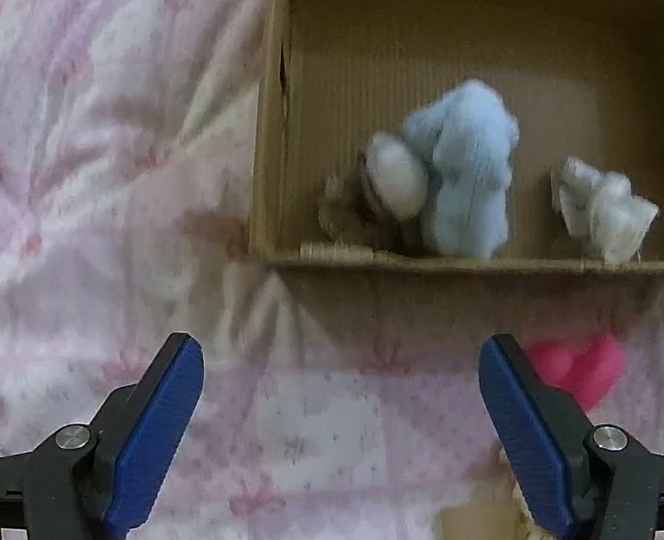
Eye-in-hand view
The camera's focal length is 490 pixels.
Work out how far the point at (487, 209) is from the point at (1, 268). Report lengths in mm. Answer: My estimate is 244 mm.
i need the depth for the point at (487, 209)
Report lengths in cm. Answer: Roughly 17.5 cm.
